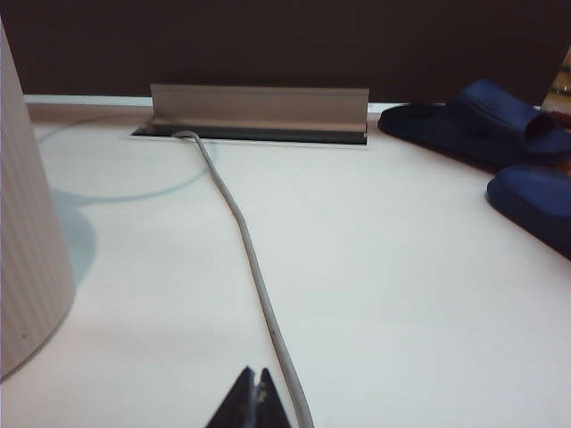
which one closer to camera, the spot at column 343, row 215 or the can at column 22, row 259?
the can at column 22, row 259

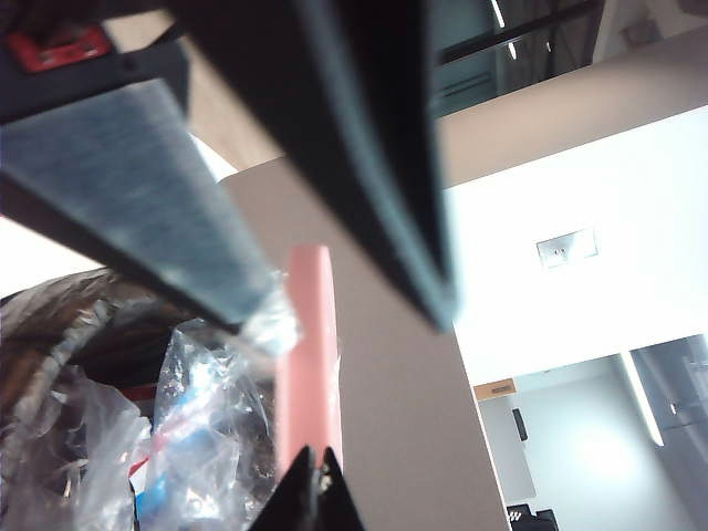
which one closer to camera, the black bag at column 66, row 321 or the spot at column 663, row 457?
the black bag at column 66, row 321

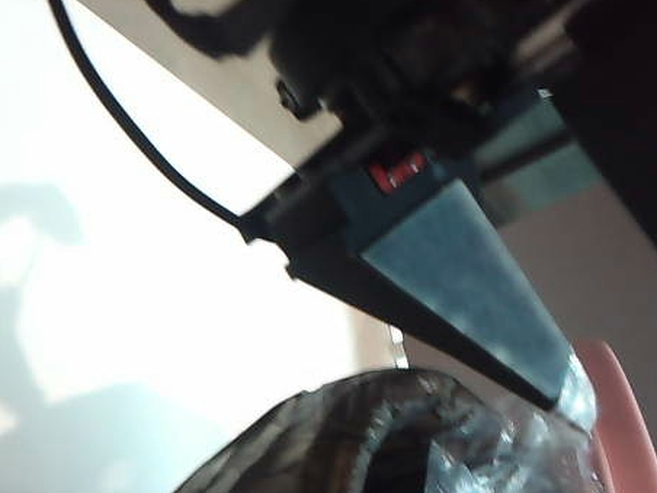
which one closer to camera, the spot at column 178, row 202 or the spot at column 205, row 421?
the spot at column 205, row 421

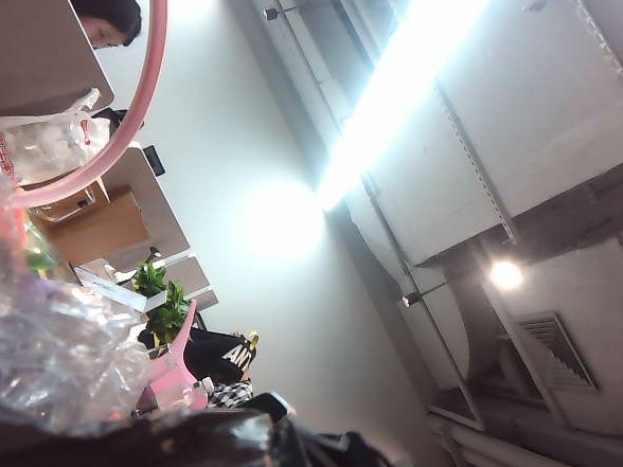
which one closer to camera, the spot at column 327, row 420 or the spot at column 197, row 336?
the spot at column 197, row 336

